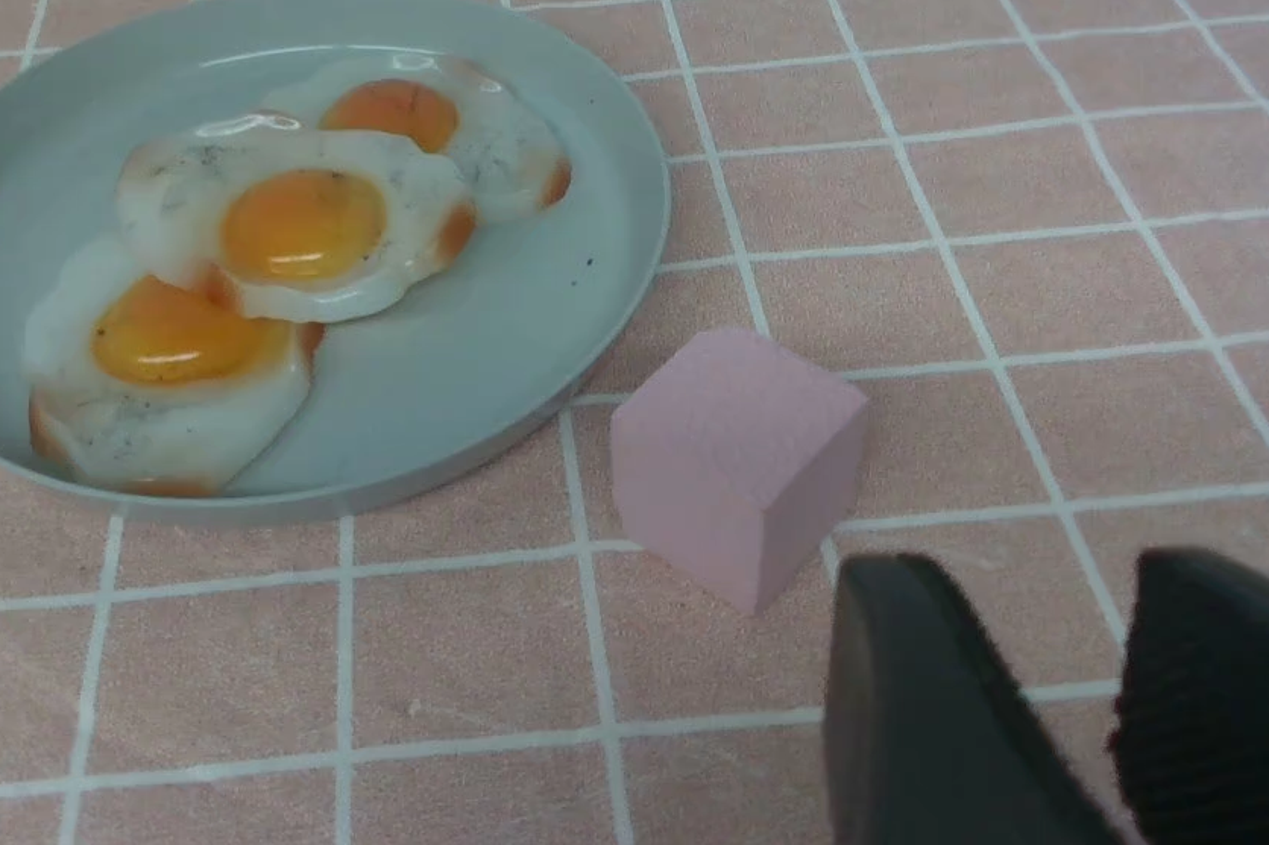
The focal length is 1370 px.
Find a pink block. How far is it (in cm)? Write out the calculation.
Position in the image: (735, 458)
Edges: (665, 561), (800, 357)
Size in the image = sqrt((800 - 665)^2 + (561 - 357)^2) = 245 px
True size ≈ 4.7 cm
Depth = focal length * true size / size in the image = 1370 * 4.7 / 245 = 26.3 cm
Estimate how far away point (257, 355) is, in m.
0.307
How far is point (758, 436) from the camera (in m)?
0.249
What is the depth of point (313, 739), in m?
0.250
